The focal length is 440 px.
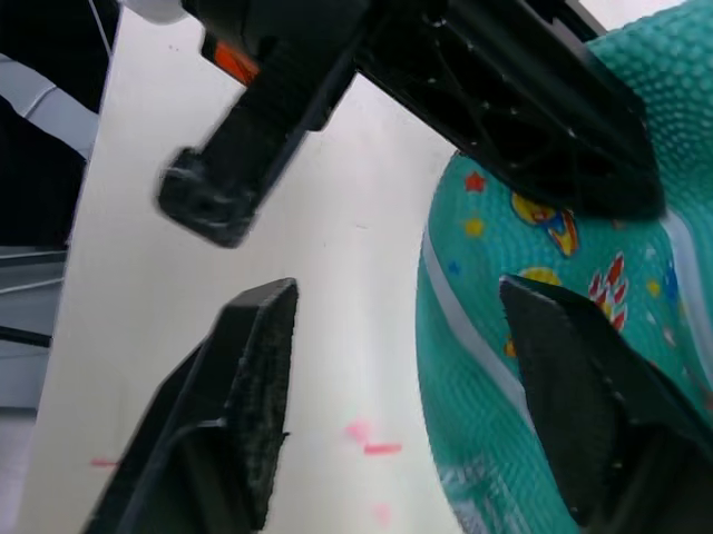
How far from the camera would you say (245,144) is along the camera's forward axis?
0.07 m

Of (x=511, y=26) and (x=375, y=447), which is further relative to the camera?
(x=375, y=447)

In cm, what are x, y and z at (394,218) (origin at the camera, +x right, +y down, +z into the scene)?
(1.9, -2.1, 21.7)

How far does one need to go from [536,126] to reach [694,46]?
1.27 inches

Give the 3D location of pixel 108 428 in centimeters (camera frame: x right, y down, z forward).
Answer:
(-9.9, 6.8, 17.2)

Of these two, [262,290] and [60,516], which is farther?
[60,516]

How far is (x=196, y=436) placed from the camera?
58mm

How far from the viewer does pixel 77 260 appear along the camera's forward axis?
7.96 inches

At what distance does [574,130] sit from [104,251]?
20.3 centimetres

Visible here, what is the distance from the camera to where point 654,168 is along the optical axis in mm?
91

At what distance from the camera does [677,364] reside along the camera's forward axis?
100mm

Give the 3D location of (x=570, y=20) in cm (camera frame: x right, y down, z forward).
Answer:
(4.7, -5.2, 9.4)

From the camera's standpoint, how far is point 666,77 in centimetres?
8.4

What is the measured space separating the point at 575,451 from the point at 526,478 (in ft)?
0.17

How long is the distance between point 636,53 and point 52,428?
0.736 ft

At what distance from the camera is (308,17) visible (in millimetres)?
76

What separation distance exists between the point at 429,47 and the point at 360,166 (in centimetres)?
15.2

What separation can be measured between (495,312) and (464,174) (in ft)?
0.12

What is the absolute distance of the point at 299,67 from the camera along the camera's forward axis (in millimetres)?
76

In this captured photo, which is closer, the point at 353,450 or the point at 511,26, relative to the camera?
the point at 511,26

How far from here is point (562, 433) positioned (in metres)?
0.07

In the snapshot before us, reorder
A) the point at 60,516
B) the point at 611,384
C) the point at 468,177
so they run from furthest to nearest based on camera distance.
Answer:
the point at 60,516, the point at 468,177, the point at 611,384

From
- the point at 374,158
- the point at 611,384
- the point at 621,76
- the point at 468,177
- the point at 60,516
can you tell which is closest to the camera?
the point at 611,384
